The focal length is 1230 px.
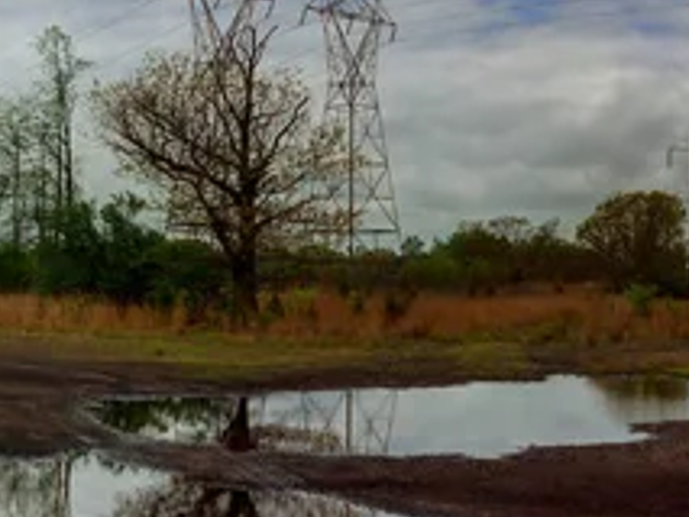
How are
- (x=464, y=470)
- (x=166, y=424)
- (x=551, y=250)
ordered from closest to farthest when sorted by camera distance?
(x=464, y=470)
(x=166, y=424)
(x=551, y=250)

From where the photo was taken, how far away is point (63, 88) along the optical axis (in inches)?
2326

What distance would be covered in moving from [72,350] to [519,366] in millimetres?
10916

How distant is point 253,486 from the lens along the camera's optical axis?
14.2 metres

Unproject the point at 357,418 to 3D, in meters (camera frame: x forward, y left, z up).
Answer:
(20.95, -0.19, -2.66)

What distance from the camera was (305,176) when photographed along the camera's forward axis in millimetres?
40716

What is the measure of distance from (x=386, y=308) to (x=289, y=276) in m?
5.41

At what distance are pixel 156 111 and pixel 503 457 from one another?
26.5 metres

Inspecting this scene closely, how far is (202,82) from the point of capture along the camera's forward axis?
41113 mm

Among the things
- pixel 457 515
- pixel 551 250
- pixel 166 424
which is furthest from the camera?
pixel 551 250

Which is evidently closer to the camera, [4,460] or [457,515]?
[457,515]

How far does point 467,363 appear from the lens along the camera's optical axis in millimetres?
30457

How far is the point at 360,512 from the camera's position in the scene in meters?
13.1

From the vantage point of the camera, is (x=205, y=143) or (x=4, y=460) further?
(x=205, y=143)

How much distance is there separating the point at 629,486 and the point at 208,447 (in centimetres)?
577

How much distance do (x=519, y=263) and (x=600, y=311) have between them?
36.2 m

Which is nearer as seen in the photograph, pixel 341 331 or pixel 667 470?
pixel 667 470

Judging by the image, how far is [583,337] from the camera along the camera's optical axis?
1424 inches

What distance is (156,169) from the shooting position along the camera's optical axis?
40.7 metres

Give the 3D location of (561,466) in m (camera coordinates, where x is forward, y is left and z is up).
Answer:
(15.49, -2.62, -2.53)

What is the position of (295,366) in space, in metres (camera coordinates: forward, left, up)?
(28.99, 1.16, -2.50)

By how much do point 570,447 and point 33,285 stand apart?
1183 inches

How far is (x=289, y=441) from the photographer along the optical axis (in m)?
18.2
